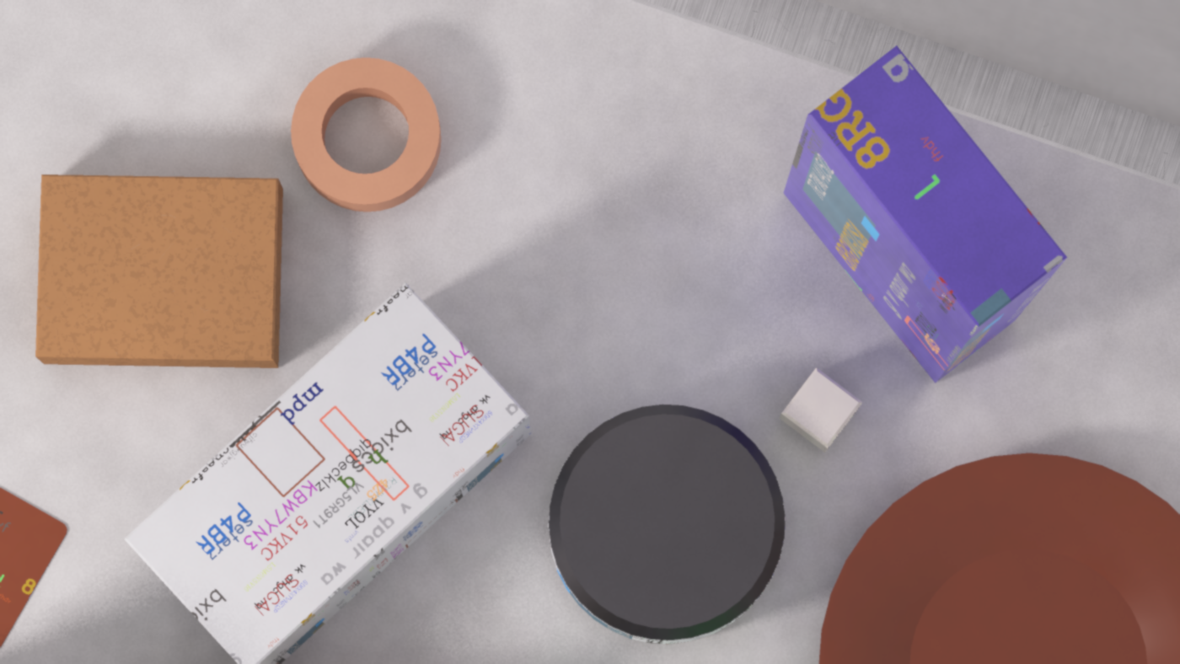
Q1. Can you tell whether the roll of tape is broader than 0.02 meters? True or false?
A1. True

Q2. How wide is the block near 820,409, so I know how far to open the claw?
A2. 0.02 meters

